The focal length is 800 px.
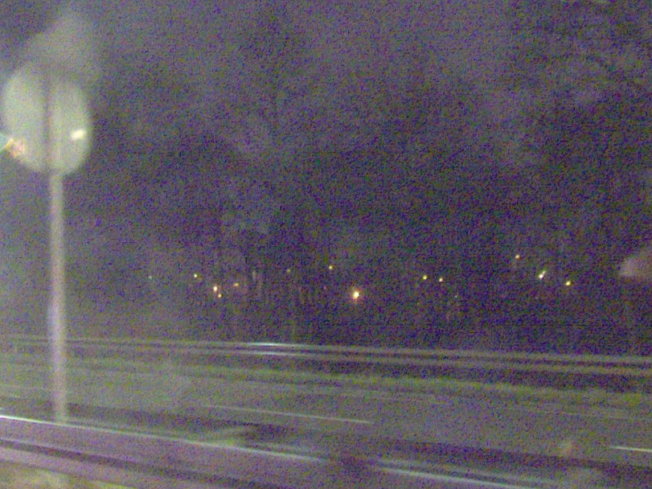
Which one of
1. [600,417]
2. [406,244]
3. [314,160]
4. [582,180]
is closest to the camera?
[600,417]

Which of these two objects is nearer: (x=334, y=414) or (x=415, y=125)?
(x=334, y=414)

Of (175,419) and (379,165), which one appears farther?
(379,165)

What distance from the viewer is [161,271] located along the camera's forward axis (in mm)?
50410

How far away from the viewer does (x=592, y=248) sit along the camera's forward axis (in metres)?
26.1

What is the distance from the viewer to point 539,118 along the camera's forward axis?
1084 inches

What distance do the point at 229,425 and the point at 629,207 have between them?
16.2 meters

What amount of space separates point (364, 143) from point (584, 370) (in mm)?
21988

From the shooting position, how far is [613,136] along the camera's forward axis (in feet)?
90.4

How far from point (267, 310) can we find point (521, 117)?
996cm

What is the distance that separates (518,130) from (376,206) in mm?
9104

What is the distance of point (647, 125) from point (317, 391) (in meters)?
15.0

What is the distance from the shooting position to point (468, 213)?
3239 centimetres

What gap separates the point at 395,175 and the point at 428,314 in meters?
7.74

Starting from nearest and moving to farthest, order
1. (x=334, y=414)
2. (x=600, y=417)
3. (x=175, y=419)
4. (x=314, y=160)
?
(x=175, y=419) → (x=334, y=414) → (x=600, y=417) → (x=314, y=160)

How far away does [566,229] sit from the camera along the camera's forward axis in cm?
2398

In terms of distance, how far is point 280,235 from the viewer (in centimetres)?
4676

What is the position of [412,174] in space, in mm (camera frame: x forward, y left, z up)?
(36016, -3669, 2904)

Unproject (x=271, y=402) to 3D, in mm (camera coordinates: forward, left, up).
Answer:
(13018, 895, -2512)

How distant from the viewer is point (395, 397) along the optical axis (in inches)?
569

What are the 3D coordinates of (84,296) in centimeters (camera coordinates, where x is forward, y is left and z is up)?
(3040, 943, -193)

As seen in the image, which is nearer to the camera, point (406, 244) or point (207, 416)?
point (207, 416)

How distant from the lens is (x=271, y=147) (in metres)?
46.7
